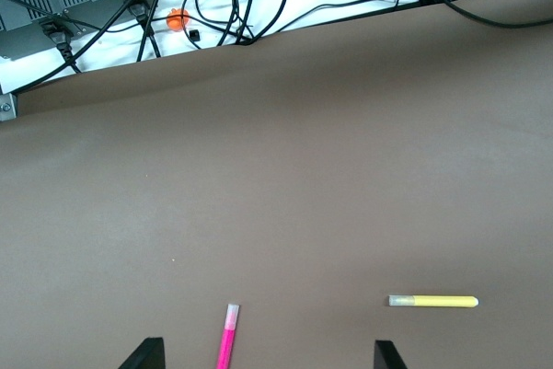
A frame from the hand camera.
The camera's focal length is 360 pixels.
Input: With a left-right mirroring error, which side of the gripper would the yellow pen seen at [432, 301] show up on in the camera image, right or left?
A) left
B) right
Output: A)
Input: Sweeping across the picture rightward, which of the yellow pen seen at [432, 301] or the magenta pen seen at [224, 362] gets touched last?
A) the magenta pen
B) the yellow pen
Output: B)
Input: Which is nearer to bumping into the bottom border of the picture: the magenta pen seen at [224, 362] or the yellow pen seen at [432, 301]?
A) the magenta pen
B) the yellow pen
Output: A)
